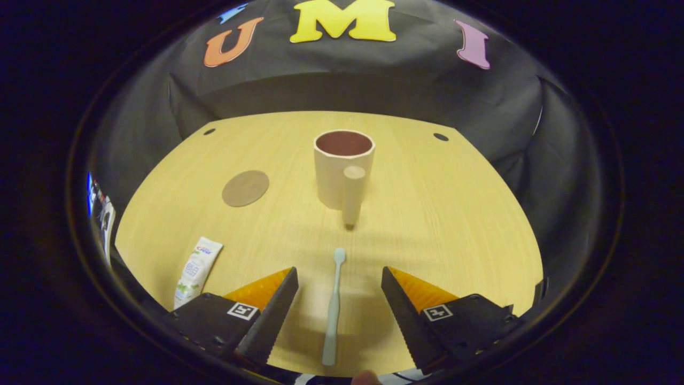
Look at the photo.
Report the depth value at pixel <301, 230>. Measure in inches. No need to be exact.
8 in

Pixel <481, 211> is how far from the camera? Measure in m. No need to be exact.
0.25 m

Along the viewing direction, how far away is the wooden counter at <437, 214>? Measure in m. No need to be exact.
0.25 m

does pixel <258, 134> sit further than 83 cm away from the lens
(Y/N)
N

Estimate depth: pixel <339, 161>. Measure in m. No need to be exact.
0.18 m

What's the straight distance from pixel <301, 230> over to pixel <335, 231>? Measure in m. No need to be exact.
0.04 m

